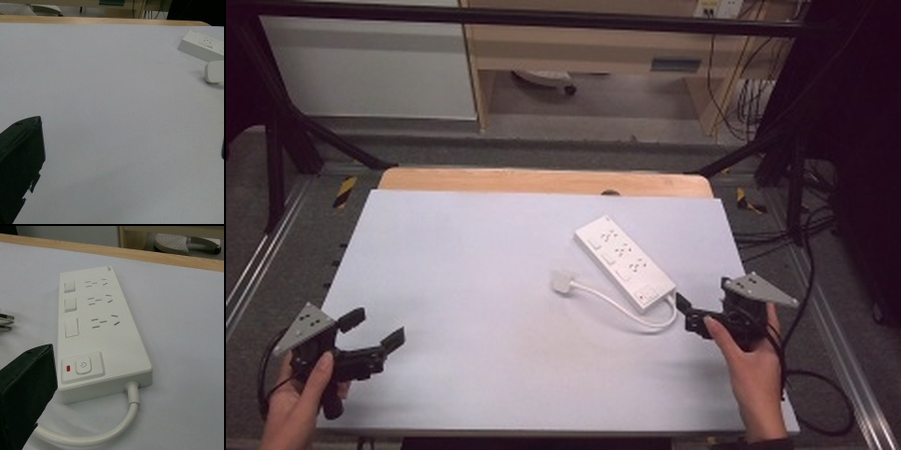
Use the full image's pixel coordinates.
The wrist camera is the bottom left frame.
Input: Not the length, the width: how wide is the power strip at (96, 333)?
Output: about 8.7 cm
